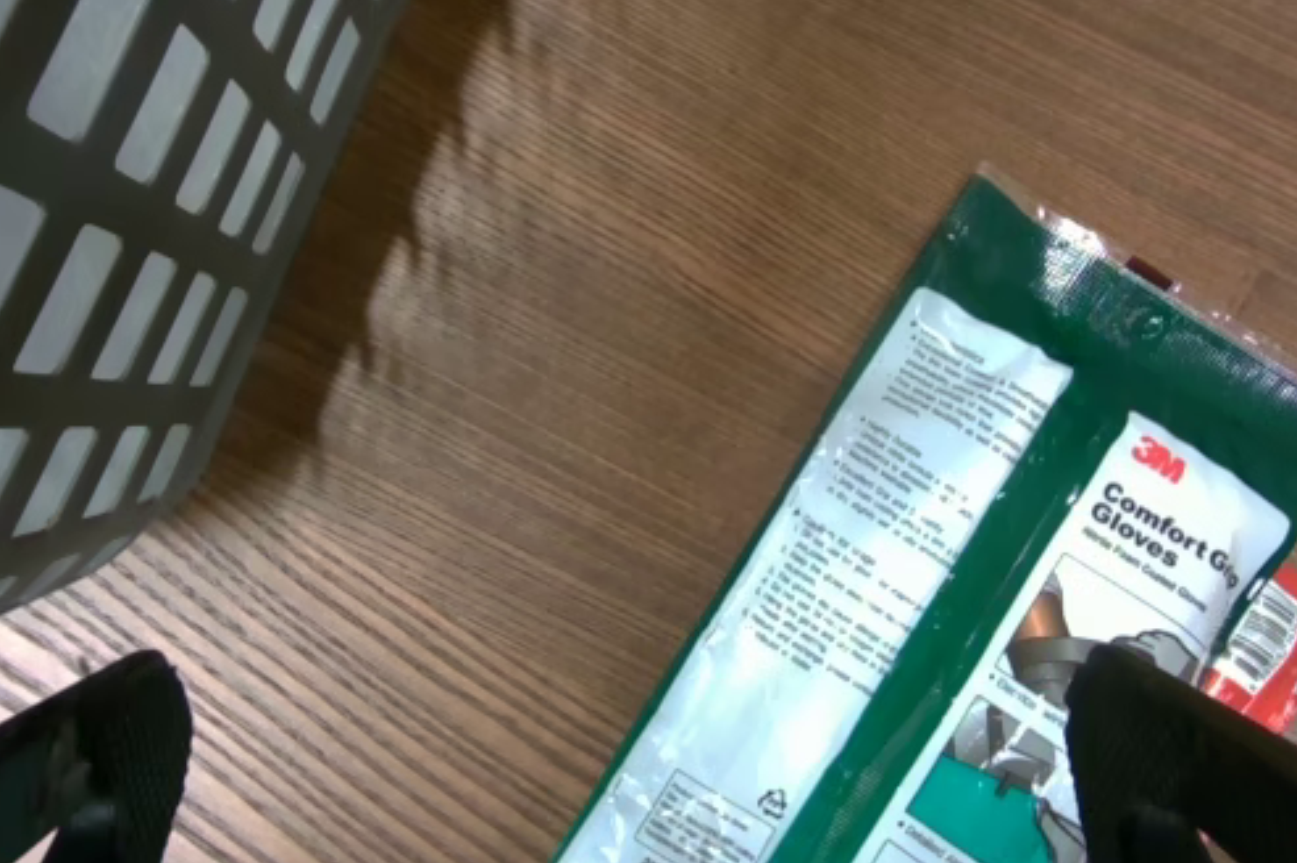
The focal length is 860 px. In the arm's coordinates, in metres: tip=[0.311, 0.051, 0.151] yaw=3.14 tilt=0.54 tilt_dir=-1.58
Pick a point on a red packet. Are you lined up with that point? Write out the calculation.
Red packet: pixel (1272, 669)
Going straight down, the gripper lands at: (629, 556)
Gap right in the image: about 0.189 m
Gap up in the image: about -0.031 m
Image right, in the arm's axes = (cos(yaw), sin(yaw)) = (cos(3.14), sin(3.14)) = (-1.000, 0.002)
Image up, in the arm's axes = (-sin(yaw), cos(yaw)) = (-0.002, -1.000)
Move = gap right * image right + gap up * image up = 0.189 * (-1.000, 0.002) + (-0.031) * (-0.002, -1.000) = (-0.189, 0.031) m
Target = tip + move = (0.311, 0.051) + (-0.189, 0.031) = (0.122, 0.082) m
Length of the move = sqrt((-0.189)^2 + 0.031^2) = 0.192 m
Lined up (within 0.02 m)? 0.192 >= 0.02, so no
